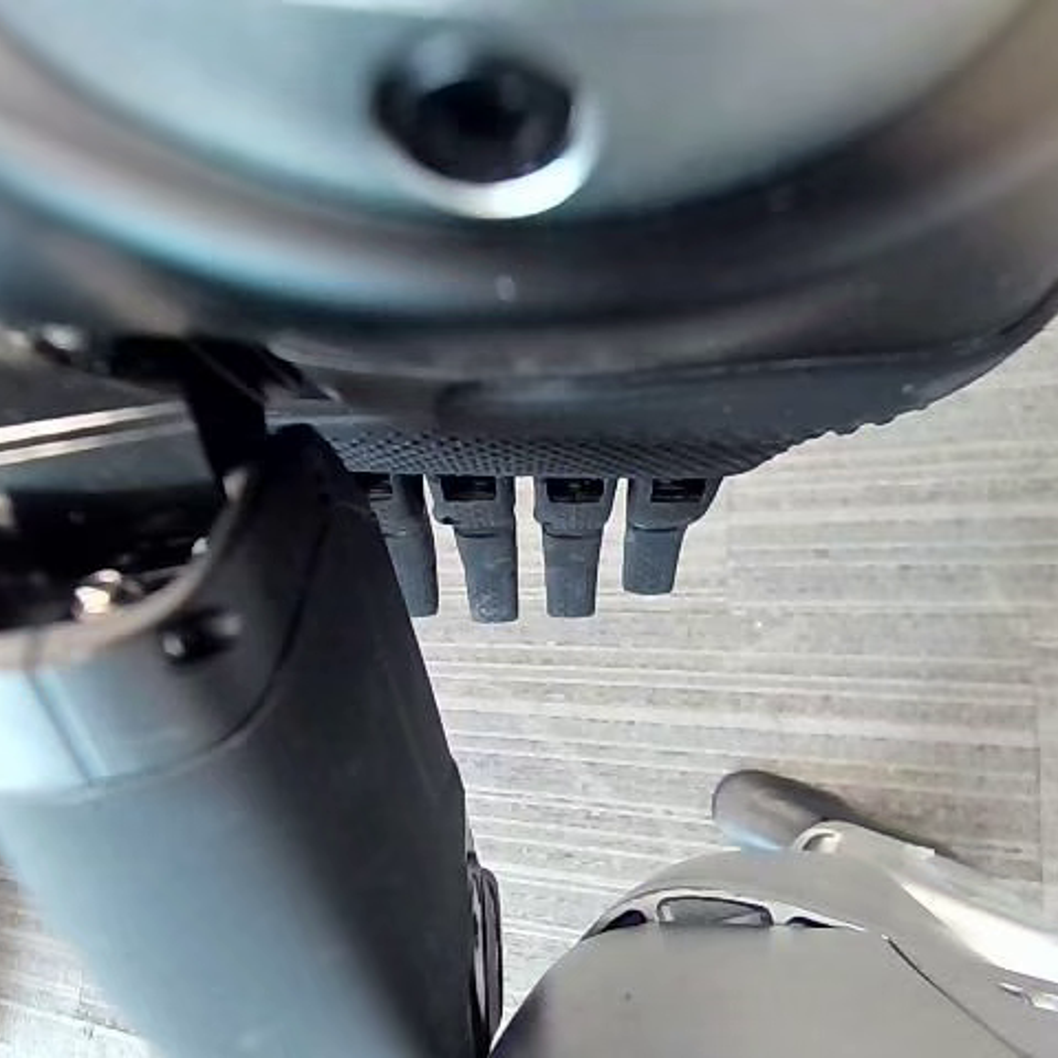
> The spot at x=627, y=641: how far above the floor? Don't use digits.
zero millimetres
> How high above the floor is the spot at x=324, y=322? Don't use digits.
six hundred forty millimetres
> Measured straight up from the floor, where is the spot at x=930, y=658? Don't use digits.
zero millimetres
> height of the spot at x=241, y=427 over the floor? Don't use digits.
six hundred thirty-seven millimetres
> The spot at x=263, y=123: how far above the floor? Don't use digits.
six hundred fifty-one millimetres
